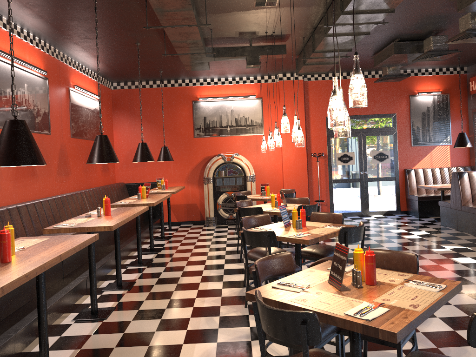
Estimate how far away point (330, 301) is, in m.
2.333
